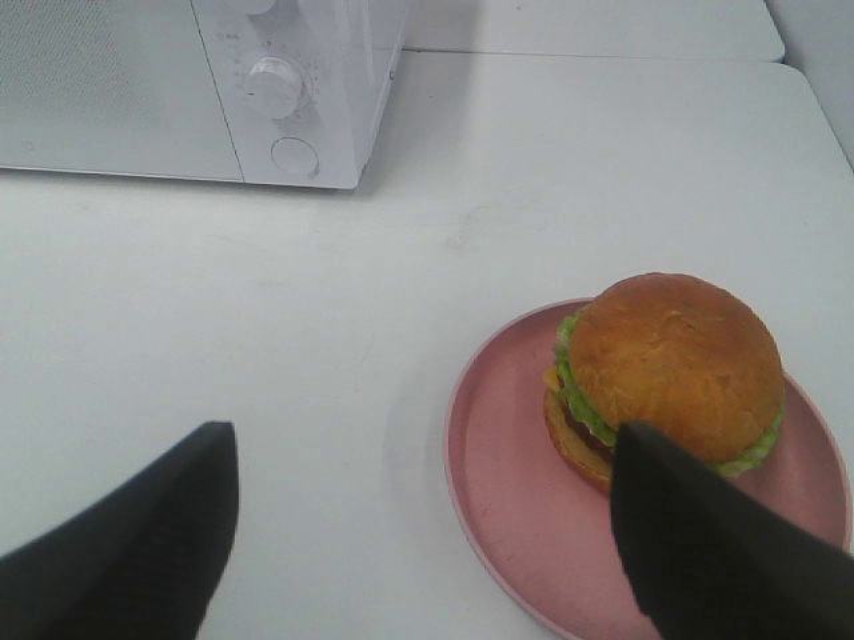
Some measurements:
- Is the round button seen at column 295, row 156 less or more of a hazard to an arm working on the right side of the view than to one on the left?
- less
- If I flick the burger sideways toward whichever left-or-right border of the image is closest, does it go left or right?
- right
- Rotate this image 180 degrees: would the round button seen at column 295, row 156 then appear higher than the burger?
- no
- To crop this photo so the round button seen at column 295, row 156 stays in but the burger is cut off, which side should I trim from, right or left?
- right
